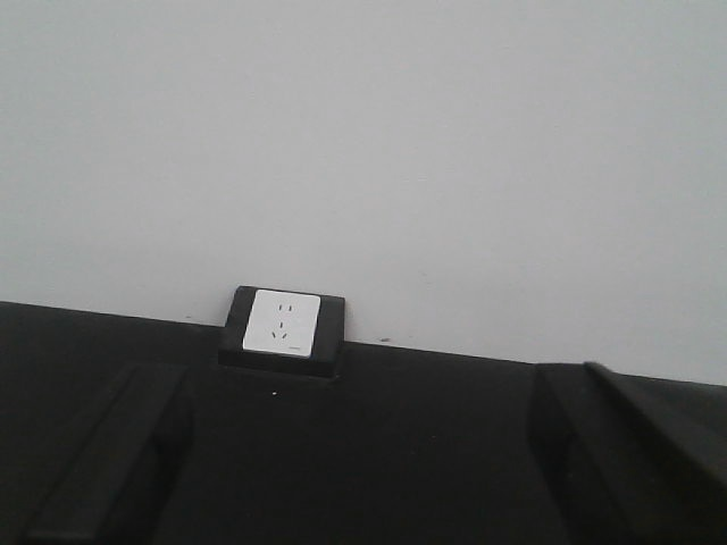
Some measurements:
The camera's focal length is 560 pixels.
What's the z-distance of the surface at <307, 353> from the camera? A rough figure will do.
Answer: 69 cm
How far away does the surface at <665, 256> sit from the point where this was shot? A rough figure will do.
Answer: 69 cm
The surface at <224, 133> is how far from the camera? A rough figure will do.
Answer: 69 cm
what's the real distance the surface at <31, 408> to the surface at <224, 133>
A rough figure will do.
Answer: 38 cm
